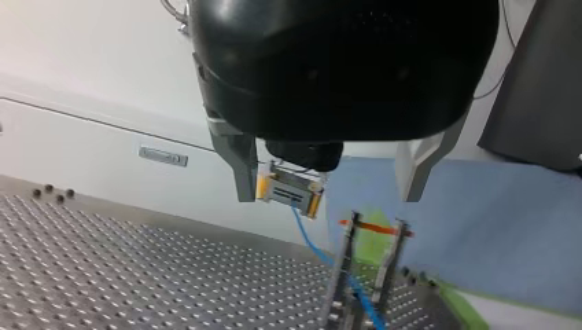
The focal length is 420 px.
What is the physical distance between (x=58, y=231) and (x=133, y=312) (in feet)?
0.580

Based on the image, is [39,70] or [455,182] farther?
[39,70]

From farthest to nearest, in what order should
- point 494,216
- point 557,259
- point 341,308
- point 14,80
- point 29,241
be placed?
point 14,80 → point 494,216 → point 557,259 → point 29,241 → point 341,308

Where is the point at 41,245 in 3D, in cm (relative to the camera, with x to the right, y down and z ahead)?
(-26.2, 6.9, 43.2)

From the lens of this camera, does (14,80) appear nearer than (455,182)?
No

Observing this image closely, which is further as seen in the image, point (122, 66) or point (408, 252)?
point (122, 66)

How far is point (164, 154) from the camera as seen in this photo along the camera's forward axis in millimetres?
1041

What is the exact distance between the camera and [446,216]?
0.933 metres

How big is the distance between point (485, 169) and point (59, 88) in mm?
1215

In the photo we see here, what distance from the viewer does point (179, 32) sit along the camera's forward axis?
1.211m

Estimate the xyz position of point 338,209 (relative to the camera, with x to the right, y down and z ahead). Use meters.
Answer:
(0.095, 0.070, 0.930)

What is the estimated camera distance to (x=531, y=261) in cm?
83.9

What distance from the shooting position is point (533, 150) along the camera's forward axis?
1119mm

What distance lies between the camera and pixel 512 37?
3.973 ft

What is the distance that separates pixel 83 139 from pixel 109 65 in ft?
1.011

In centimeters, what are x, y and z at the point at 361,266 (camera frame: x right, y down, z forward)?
(9.6, 12.9, 61.1)

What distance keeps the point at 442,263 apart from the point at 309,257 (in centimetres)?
36.7

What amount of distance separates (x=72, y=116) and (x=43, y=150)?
0.115 meters

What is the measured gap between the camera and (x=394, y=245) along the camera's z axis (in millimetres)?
209

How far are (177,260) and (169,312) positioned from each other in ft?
0.341

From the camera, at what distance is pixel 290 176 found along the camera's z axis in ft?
1.292

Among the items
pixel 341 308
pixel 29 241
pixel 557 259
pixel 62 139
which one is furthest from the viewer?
pixel 62 139

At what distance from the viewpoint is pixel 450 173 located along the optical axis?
1.047 metres
